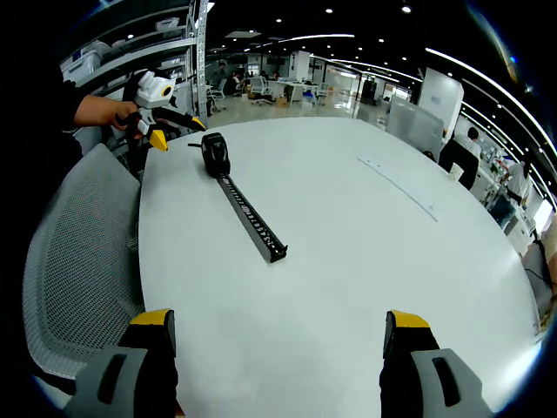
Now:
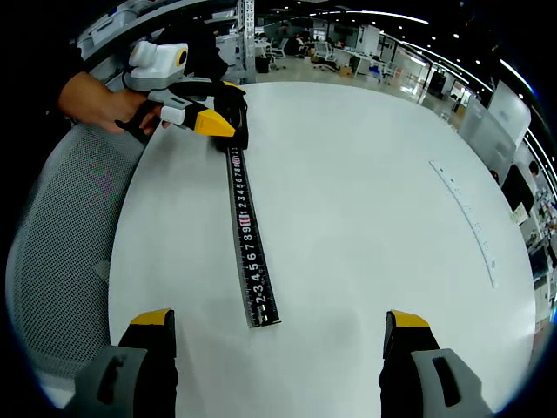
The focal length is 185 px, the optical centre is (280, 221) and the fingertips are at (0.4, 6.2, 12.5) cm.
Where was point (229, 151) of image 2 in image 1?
[219, 175]
